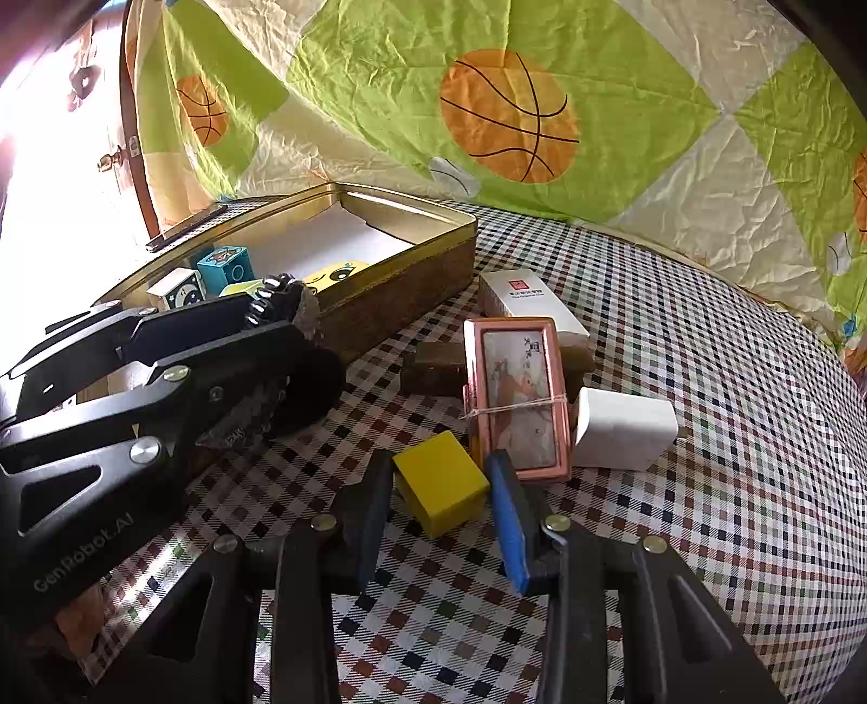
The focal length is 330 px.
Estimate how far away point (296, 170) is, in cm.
40.6
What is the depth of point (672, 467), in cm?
13.9
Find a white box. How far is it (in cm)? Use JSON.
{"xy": [516, 292], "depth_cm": 20.0}
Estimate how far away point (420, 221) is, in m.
0.261
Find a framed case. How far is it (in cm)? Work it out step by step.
Pixel: (513, 355)
Endpoints: (464, 402), (565, 397)
Apparent span = sqrt((565 - 464)^2 + (402 - 397)^2) = 101 px
Real span: about 4.3 cm
Distance = focal length * real span / apparent span = 330 * 4.3 / 101 = 14.0 cm
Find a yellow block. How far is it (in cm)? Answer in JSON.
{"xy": [440, 482], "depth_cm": 10.9}
